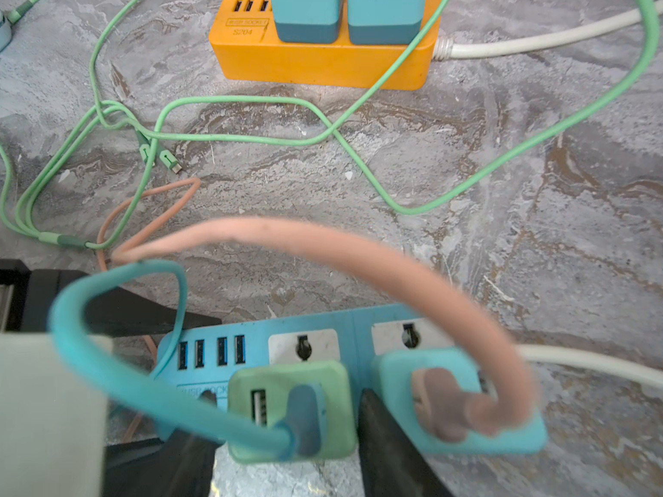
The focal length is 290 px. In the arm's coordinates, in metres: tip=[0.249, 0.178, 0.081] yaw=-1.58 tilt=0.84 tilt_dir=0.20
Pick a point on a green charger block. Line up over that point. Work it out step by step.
Green charger block: pixel (278, 379)
Going straight down, the gripper lands at: (291, 406)
Error right in the image: about -0.002 m
Error up in the image: about 0.008 m
Image right, in the arm's axes = (cos(yaw), sin(yaw)) = (cos(-1.58), sin(-1.58)) = (-0.009, -1.000)
Image up, in the arm's axes = (-sin(yaw), cos(yaw)) = (1.000, -0.009)
Move = error right * image right + error up * image up = -0.002 * (-0.009, -1.000) + 0.008 * (1.000, -0.009) = (0.008, 0.002) m
Target = tip + move = (0.249, 0.178) + (0.008, 0.002) = (0.257, 0.180) m
Length of the move = sqrt(0.008^2 + 0.002^2) = 0.008 m
Lined up already (within 0.02 m)? 0.008 < 0.02, so yes
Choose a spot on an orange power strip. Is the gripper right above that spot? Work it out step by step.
Orange power strip: pixel (250, 50)
Going straight down, the gripper lands at: (291, 406)
Error right in the image: about -0.041 m
Error up in the image: about 0.209 m
Image right, in the arm's axes = (cos(yaw), sin(yaw)) = (cos(-1.58), sin(-1.58)) = (-0.009, -1.000)
Image up, in the arm's axes = (-sin(yaw), cos(yaw)) = (1.000, -0.009)
Move = error right * image right + error up * image up = -0.041 * (-0.009, -1.000) + 0.209 * (1.000, -0.009) = (0.209, 0.039) m
Target = tip + move = (0.249, 0.178) + (0.209, 0.039) = (0.458, 0.217) m
Length of the move = sqrt(0.209^2 + 0.039^2) = 0.213 m
Lined up (within 0.02 m)? 0.213 >= 0.02, so no
